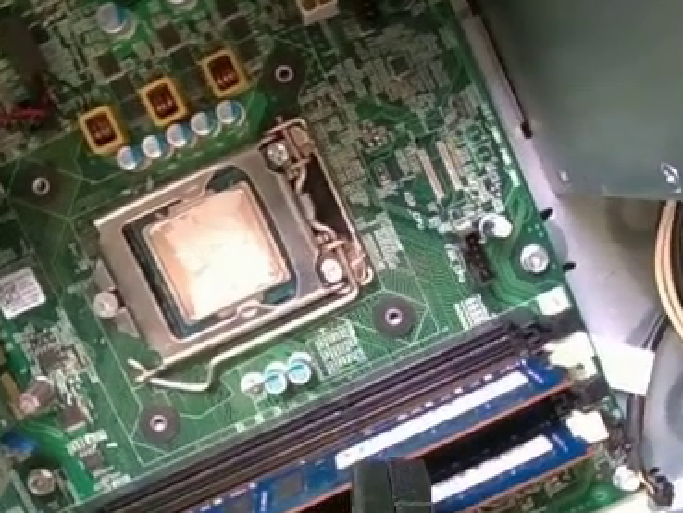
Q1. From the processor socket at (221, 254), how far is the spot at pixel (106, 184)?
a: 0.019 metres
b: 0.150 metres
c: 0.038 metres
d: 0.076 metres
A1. c

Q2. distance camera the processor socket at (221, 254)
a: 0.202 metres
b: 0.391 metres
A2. a

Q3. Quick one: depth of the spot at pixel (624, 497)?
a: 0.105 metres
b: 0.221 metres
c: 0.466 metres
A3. b

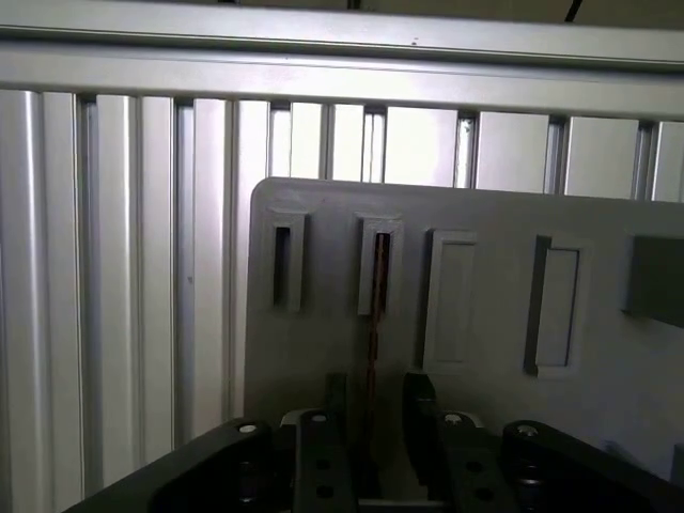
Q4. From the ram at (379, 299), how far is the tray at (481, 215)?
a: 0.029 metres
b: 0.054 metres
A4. b

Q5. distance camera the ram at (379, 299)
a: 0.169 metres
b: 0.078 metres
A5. a

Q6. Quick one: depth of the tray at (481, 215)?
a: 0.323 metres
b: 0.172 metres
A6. b

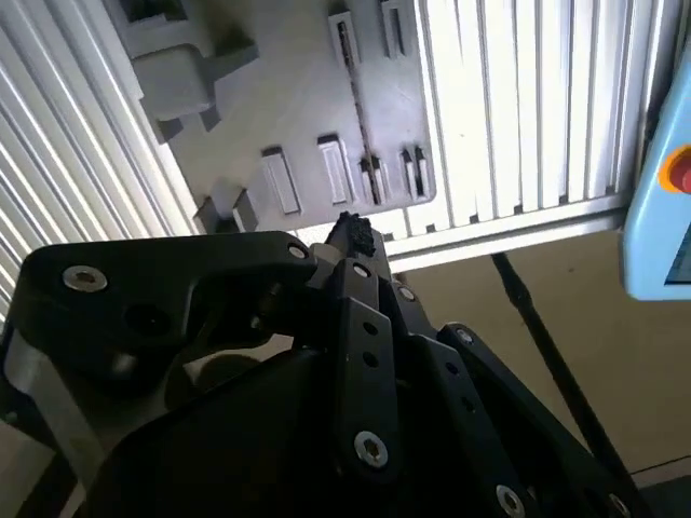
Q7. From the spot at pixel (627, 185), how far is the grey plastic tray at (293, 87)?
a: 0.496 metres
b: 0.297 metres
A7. b

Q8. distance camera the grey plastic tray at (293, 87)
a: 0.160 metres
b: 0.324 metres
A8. b

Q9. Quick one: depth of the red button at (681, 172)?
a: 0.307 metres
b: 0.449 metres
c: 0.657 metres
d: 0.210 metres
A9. a

